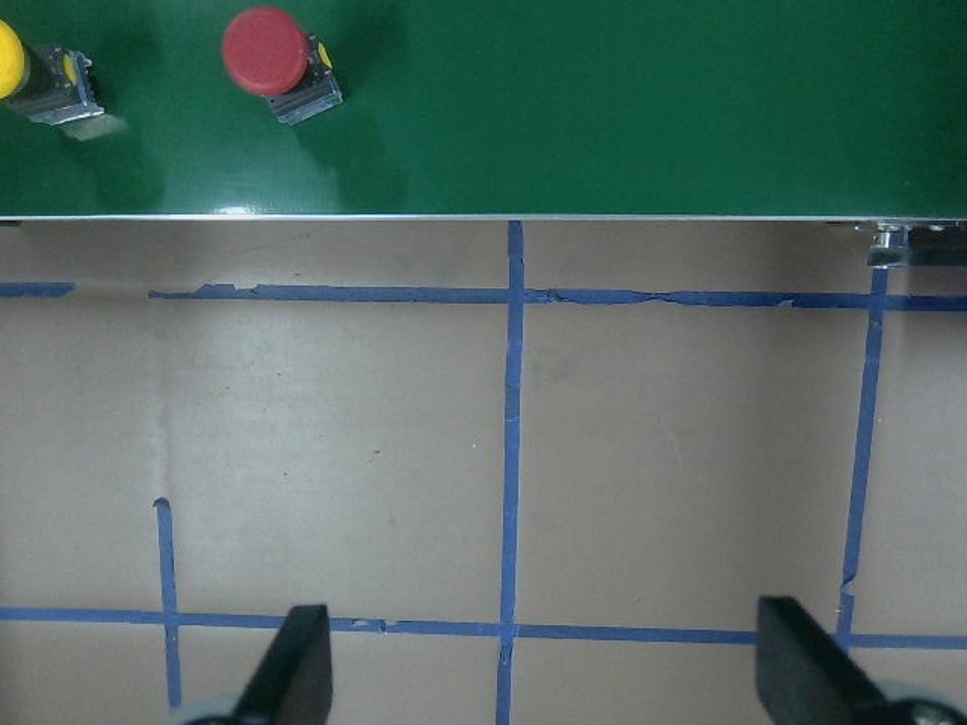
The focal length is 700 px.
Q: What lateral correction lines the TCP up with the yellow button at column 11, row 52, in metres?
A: 0.235 m to the left
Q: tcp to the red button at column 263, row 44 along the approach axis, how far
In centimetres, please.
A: 19.0 cm
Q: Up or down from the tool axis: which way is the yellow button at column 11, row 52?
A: Up
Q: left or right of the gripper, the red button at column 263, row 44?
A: Left
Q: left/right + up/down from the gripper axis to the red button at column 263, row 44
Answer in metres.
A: 0.117 m to the left, 0.187 m up
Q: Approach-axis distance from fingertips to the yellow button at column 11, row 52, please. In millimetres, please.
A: 187 mm
